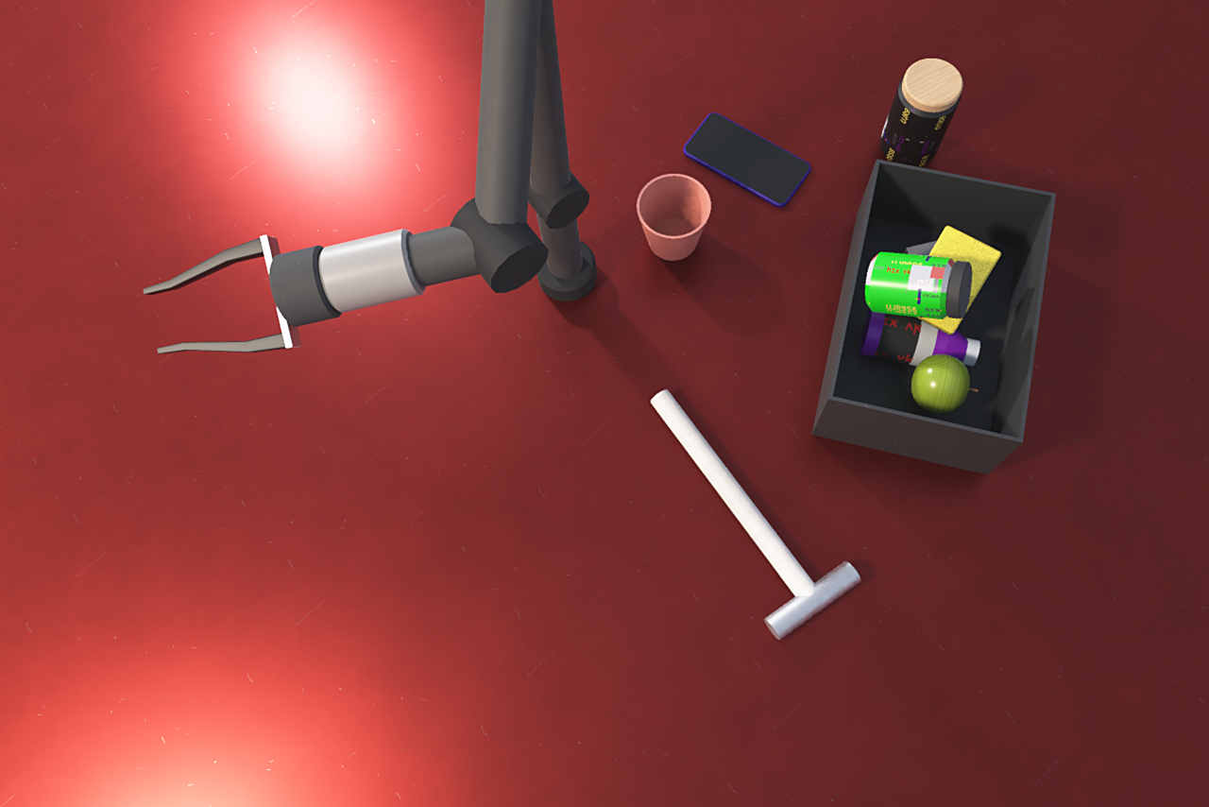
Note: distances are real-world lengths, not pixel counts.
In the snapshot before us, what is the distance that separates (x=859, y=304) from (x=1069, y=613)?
417 mm

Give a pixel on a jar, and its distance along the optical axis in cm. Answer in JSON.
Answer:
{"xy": [921, 111], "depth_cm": 118.3}

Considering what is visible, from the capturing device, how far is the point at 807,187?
4.219ft

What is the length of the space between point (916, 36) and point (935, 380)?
0.534 metres

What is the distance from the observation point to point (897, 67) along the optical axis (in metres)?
1.340

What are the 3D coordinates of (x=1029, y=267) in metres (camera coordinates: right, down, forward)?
(0.485, -0.155, 1.158)

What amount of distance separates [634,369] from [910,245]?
376 mm

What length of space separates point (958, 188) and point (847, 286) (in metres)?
0.173

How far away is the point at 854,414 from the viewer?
3.554 ft

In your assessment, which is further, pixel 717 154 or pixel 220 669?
pixel 717 154

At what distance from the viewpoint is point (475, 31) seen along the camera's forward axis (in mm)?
1395

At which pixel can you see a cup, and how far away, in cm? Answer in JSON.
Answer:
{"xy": [673, 214], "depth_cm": 127.1}

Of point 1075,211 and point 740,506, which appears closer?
point 740,506

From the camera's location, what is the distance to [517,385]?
1.214m

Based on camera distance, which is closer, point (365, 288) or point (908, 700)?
point (365, 288)

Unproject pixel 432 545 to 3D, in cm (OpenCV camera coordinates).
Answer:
(-19.6, 16.2, 115.3)

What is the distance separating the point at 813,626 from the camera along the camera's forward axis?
3.613ft

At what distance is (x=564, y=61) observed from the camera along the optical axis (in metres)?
1.370

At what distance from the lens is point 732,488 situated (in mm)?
1132
